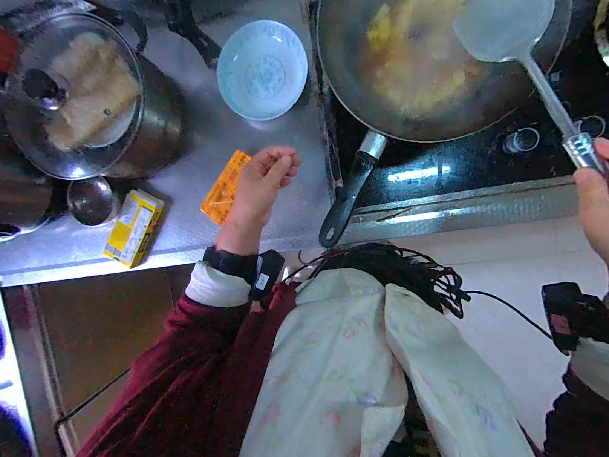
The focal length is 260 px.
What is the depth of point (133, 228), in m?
0.55
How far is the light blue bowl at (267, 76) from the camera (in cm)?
49.2
